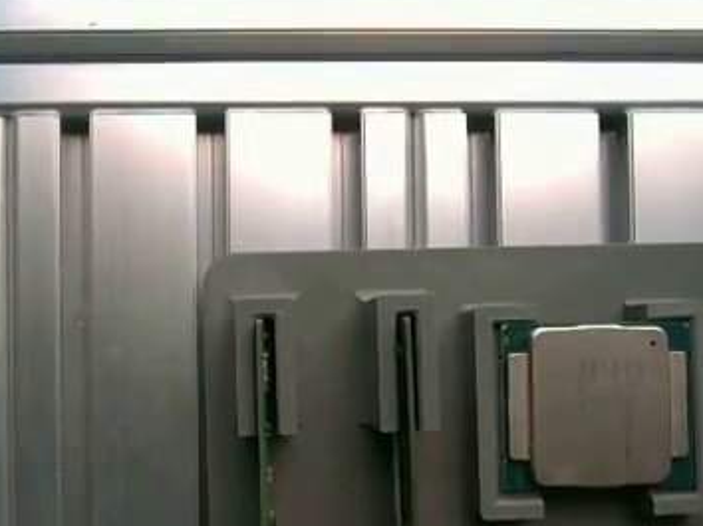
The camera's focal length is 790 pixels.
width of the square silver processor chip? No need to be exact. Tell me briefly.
Best guess: 4 cm.
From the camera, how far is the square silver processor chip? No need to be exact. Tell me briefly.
21 cm from the camera.
